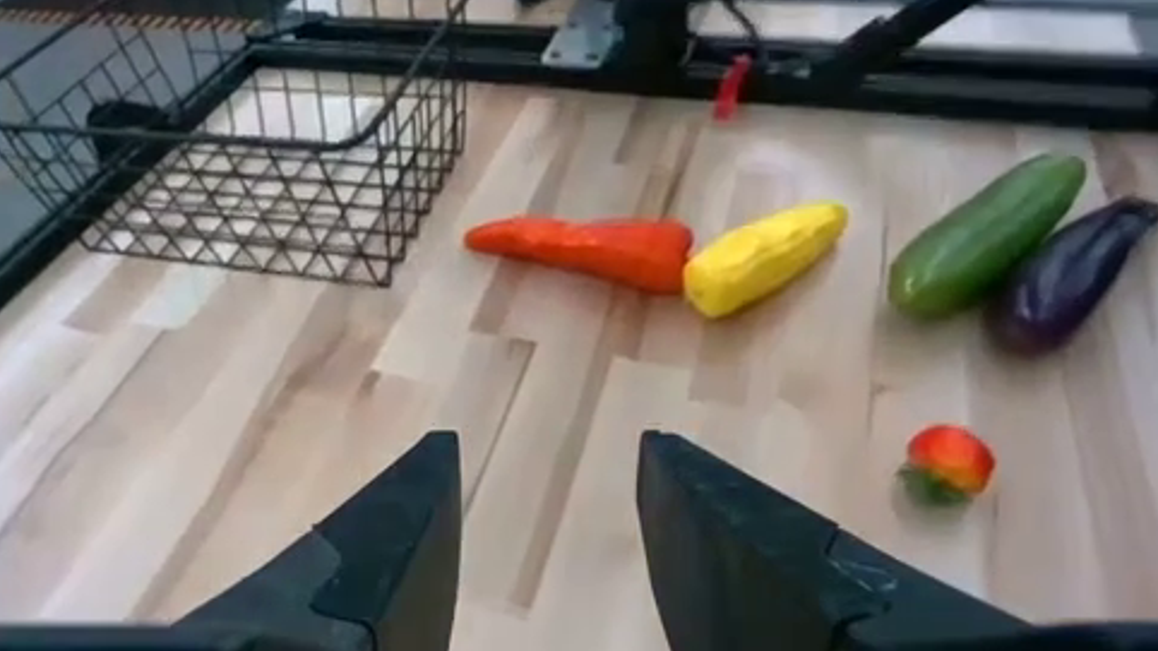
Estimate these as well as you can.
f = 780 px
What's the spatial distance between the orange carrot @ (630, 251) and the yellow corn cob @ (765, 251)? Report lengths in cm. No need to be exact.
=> 7 cm
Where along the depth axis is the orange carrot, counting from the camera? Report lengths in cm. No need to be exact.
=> 45 cm
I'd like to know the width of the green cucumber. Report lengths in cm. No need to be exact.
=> 4 cm
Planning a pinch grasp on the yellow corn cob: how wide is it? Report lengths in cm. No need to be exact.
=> 4 cm
